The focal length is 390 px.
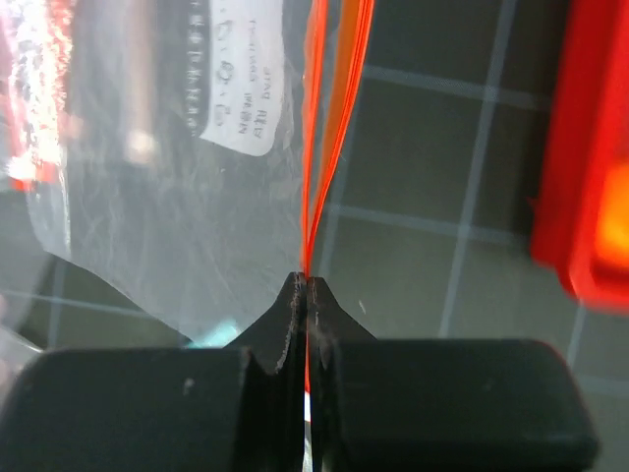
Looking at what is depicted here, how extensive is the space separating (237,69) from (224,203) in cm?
10.1

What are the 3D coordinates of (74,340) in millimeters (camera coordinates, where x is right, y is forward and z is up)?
(-194, 308, -83)

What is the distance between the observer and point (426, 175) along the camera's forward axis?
30.0 centimetres

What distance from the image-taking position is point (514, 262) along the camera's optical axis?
0.31m

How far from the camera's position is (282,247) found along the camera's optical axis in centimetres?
30.4

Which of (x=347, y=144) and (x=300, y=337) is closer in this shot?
(x=300, y=337)

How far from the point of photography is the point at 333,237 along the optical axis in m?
0.30

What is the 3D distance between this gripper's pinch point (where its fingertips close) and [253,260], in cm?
16.2

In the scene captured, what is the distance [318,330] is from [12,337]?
1.061 ft

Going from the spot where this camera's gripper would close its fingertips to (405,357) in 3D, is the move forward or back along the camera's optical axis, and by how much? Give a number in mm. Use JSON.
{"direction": "back", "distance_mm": 116}

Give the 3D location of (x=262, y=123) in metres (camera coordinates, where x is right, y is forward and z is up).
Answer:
(-0.040, 0.294, 0.087)

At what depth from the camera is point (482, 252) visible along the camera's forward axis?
305 mm

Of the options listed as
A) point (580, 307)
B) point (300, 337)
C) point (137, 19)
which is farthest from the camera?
point (580, 307)

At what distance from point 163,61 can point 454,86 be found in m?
0.22

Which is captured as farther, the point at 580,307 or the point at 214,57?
the point at 580,307

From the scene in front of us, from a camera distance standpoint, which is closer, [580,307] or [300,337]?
[300,337]

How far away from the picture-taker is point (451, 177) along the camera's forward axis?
0.984 feet

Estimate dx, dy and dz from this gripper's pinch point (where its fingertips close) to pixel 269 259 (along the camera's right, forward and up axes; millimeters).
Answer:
(-33, 155, 2)

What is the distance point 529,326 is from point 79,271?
0.36m

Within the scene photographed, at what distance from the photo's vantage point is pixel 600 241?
9.78 inches

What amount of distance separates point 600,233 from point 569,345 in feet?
0.38

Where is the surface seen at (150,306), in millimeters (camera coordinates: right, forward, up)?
(-131, 306, -54)

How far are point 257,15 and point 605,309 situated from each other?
1.173 ft

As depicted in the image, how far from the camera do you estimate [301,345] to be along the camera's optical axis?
8.8 centimetres

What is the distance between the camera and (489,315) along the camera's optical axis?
1.016ft

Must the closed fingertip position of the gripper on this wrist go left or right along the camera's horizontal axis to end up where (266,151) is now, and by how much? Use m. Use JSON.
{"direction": "left", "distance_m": 0.034}

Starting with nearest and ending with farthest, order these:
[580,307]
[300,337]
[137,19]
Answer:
1. [300,337]
2. [137,19]
3. [580,307]
